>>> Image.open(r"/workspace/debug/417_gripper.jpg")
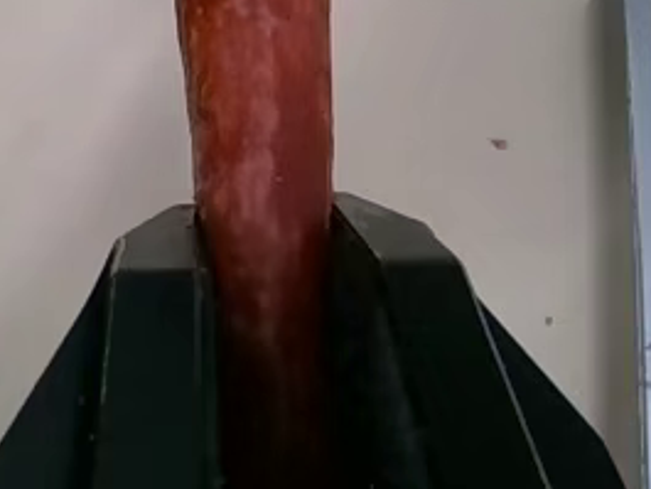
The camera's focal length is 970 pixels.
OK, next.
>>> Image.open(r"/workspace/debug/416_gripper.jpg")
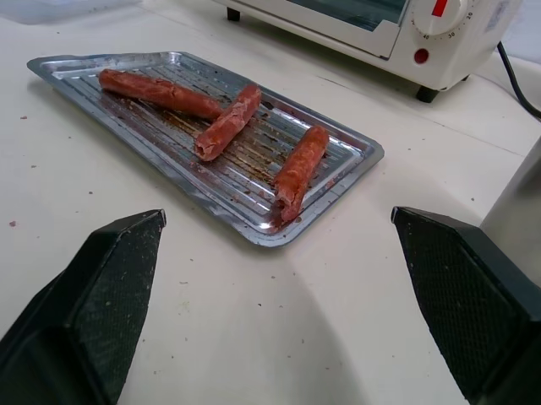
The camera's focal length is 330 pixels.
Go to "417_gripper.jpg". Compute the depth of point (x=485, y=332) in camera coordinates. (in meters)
~0.073 metres
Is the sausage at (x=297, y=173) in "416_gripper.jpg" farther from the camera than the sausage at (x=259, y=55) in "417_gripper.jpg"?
yes
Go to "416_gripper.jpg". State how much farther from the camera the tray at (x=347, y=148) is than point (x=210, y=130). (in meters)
~0.042 metres
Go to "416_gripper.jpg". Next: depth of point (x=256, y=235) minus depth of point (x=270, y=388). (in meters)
~0.045 metres
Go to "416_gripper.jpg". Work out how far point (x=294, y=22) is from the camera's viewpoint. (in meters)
~0.387 metres
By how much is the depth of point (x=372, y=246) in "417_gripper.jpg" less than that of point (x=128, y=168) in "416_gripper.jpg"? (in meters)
0.123 metres
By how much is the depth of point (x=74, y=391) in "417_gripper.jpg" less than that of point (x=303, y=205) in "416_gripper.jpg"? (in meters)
0.113 metres
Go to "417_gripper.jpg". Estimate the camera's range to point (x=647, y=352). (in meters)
~0.181 metres
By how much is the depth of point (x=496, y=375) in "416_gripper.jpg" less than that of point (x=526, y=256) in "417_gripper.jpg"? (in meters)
0.142 metres
